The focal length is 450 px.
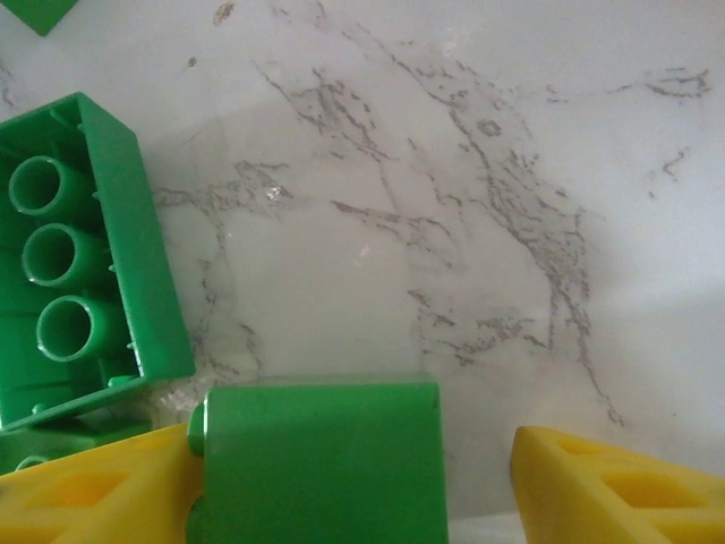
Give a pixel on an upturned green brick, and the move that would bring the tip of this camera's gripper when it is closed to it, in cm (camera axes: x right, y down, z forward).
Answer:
(79, 262), offset (-5.8, -3.9, -0.3)

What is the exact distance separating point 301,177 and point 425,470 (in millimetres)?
74

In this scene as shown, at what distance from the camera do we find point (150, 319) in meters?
0.091

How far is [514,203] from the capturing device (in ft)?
0.340

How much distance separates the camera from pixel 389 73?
11.2 cm

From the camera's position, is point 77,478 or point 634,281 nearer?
point 77,478

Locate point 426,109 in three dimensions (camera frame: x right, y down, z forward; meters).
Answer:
(0.016, -0.041, 0.110)

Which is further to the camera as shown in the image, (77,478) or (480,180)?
(480,180)

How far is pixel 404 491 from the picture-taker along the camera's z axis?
6.7 cm

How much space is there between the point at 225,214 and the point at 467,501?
0.087m

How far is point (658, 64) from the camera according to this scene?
0.105 m

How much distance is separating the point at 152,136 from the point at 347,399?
0.299ft

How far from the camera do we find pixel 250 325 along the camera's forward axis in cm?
10.7

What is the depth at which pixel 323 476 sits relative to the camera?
0.068 m

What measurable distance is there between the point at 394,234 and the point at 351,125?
1.19 inches

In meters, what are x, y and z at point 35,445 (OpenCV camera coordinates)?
(-0.064, 0.033, 0.086)

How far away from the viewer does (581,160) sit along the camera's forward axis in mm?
103

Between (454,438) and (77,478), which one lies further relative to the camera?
(454,438)
